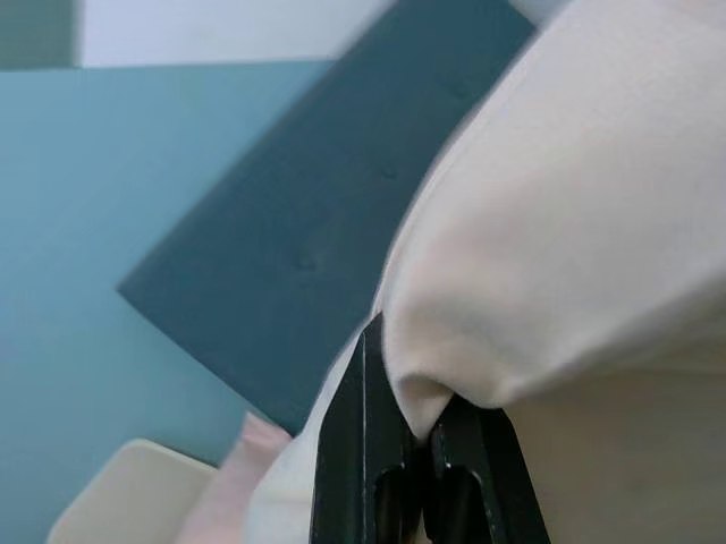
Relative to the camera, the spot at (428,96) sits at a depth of 82.7 centimeters.
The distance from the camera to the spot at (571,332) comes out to 6.3 centimeters.
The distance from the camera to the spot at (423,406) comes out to 7.1 centimeters.
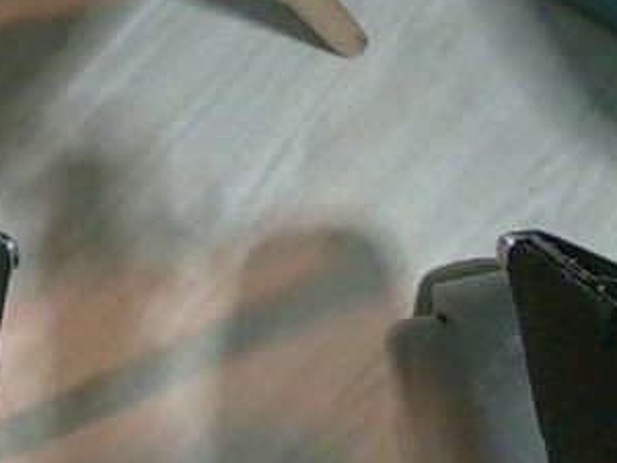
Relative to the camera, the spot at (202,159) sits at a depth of 56.7 centimeters.
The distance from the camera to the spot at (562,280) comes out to 10.1 centimeters.
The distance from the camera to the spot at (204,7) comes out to 60.6 centimeters.
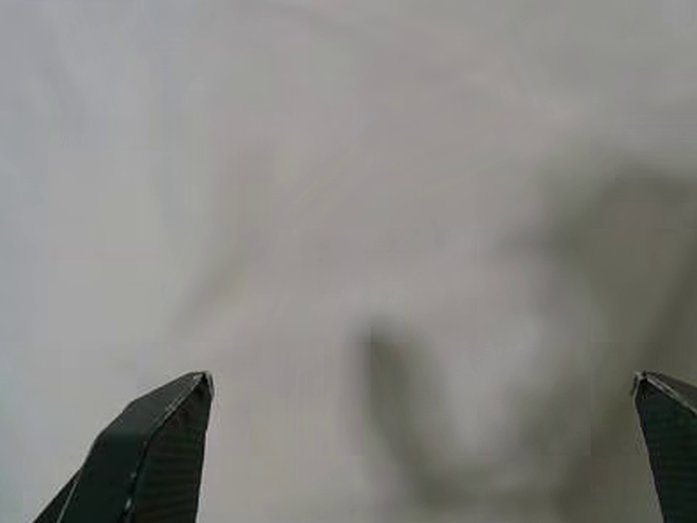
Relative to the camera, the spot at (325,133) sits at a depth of 17.5 centimeters.
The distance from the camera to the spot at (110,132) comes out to 19.7 centimeters.
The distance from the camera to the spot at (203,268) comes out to 18.1 centimeters.
